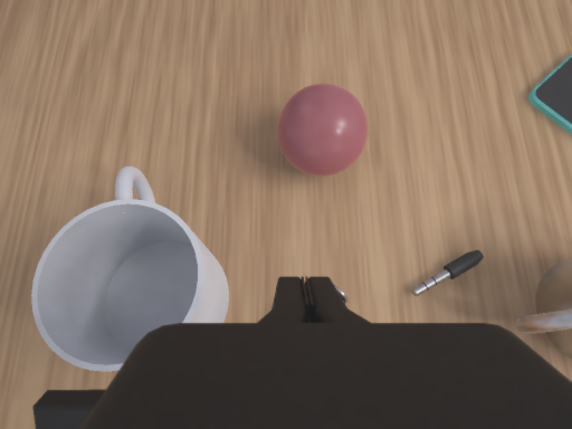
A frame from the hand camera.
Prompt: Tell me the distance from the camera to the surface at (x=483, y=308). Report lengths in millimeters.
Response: 283

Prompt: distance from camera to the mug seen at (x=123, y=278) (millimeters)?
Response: 294

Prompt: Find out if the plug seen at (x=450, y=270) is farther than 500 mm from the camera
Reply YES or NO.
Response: NO

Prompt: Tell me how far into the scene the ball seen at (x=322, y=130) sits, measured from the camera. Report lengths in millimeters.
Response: 263

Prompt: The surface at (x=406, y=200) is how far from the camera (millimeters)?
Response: 312

